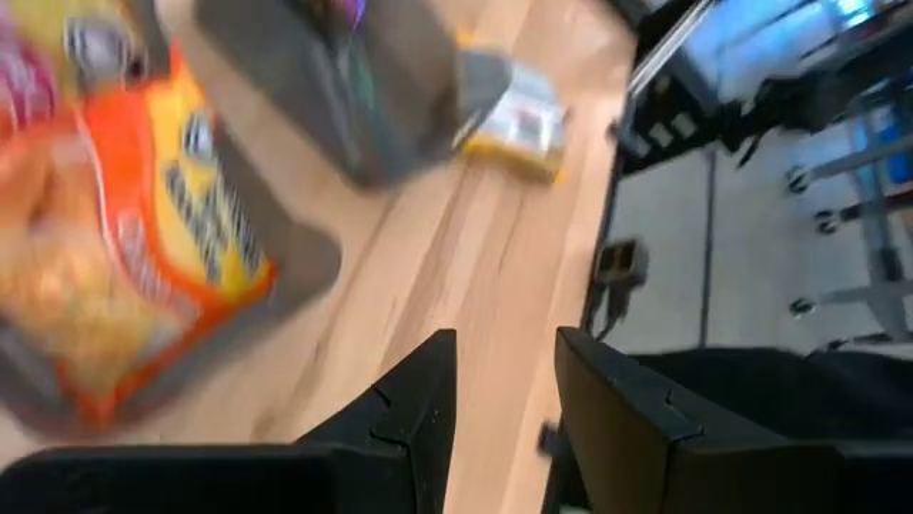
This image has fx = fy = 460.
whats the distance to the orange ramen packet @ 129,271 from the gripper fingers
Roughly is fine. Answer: 16 centimeters.
